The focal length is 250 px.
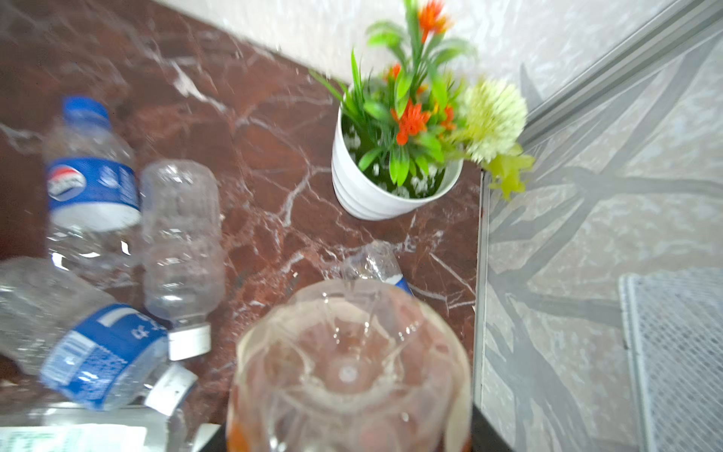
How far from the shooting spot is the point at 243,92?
335 millimetres

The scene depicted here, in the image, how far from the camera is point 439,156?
0.649 ft

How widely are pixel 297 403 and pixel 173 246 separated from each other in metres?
0.21

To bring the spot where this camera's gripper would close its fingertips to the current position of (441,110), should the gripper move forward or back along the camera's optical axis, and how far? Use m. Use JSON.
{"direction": "forward", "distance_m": 0.090}

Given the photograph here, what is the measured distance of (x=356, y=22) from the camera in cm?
33.3

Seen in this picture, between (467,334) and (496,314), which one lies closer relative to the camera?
(467,334)

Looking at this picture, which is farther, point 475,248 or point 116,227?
point 475,248

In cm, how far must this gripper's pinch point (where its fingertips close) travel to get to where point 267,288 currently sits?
21.0

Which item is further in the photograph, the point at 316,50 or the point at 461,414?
the point at 316,50

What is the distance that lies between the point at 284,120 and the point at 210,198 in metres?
0.15

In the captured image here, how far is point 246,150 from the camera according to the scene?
316mm

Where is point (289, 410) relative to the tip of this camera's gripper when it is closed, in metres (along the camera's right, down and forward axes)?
(-0.014, -0.009, -0.032)

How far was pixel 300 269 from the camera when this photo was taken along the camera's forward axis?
297 mm

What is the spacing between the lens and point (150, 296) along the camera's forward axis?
0.704 ft

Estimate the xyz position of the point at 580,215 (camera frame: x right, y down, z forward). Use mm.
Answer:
(279, -14, 311)

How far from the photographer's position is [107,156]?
0.748ft

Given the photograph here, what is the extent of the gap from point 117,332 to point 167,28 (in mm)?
349

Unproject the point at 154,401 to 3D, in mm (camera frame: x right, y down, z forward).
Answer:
(-153, 126, 196)

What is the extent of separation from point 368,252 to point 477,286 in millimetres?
192

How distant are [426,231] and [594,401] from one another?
0.758 ft

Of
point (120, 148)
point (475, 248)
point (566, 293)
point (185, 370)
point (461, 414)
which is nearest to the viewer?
point (461, 414)

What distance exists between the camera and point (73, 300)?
194 mm

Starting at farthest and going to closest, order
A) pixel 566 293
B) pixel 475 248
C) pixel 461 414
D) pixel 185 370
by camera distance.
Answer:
pixel 475 248, pixel 566 293, pixel 185 370, pixel 461 414

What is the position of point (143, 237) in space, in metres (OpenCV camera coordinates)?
(-0.182, 0.008, 0.222)

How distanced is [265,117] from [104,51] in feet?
0.62

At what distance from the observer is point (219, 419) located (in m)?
0.24

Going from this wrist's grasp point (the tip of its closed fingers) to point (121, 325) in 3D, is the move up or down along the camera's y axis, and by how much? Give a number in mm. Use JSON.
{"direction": "down", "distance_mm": 20}
